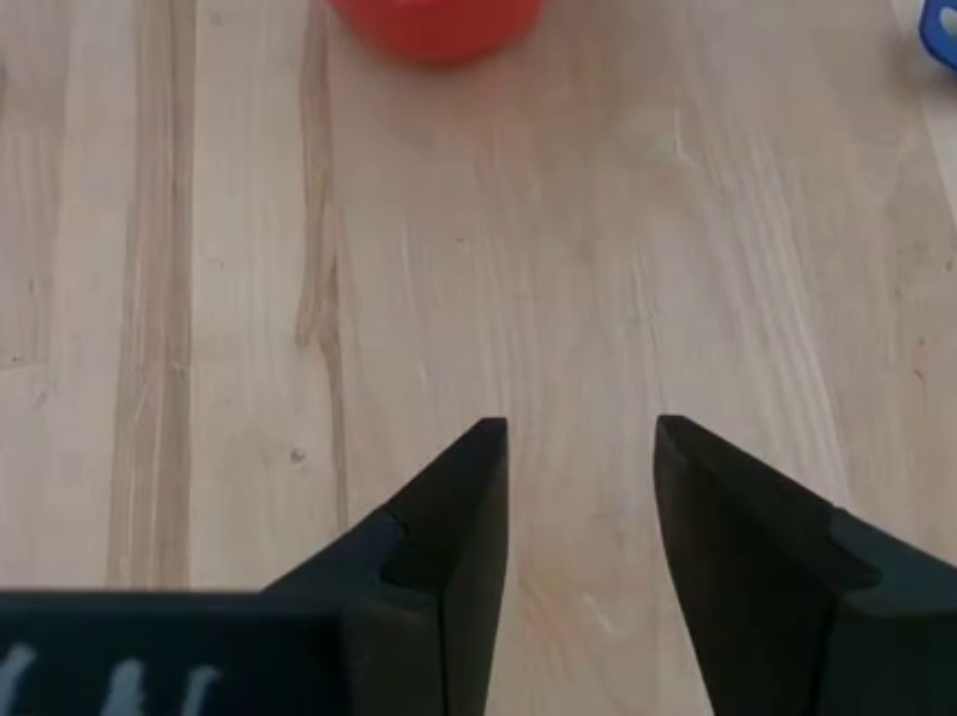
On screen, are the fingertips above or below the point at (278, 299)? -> Below.
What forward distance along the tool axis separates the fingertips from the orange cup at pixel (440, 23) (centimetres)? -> 13.7
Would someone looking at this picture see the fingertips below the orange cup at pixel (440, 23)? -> Yes.
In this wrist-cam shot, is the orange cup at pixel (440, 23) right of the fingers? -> No.
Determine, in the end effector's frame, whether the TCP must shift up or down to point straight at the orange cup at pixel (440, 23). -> up
